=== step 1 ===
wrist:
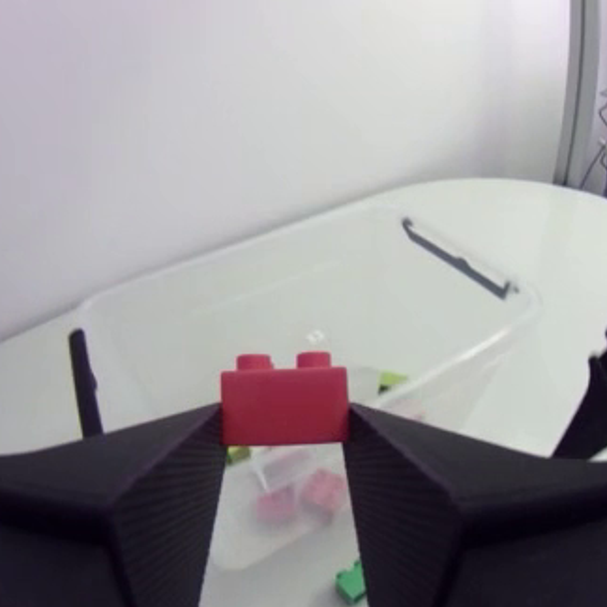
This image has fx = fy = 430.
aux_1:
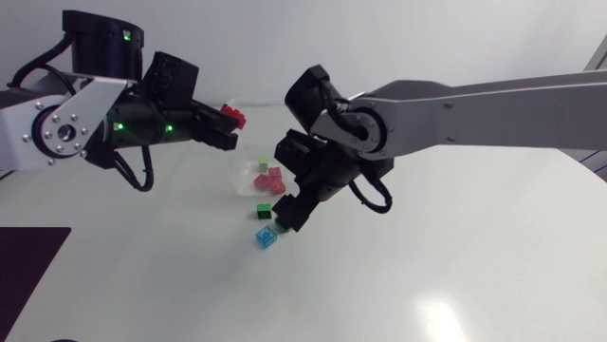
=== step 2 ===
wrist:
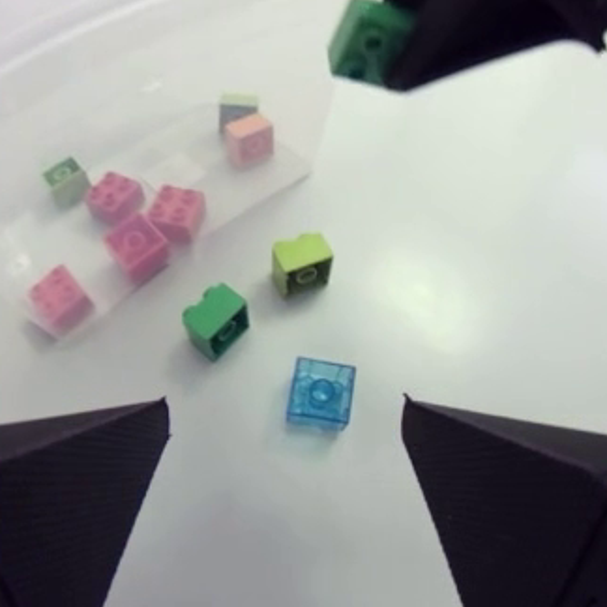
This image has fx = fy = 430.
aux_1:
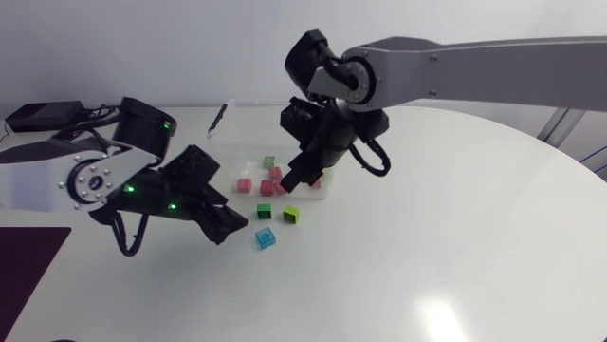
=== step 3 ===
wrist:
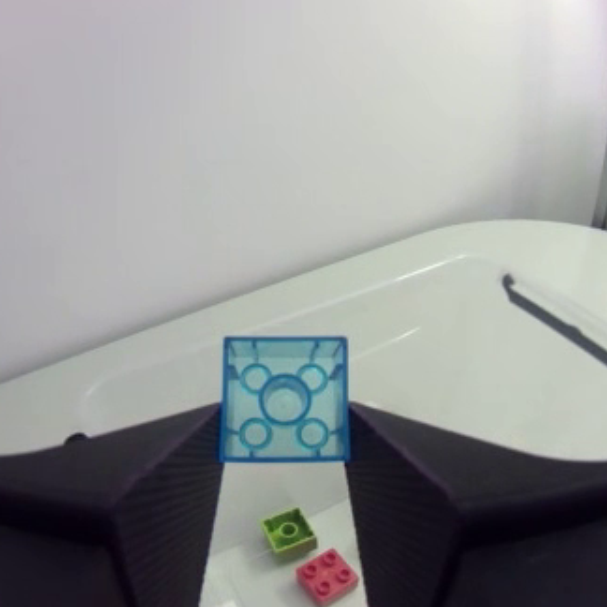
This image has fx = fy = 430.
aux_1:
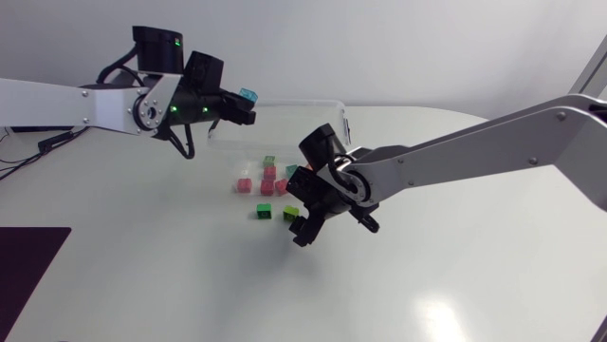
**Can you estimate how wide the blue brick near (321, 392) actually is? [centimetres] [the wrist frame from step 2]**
3.3 centimetres.

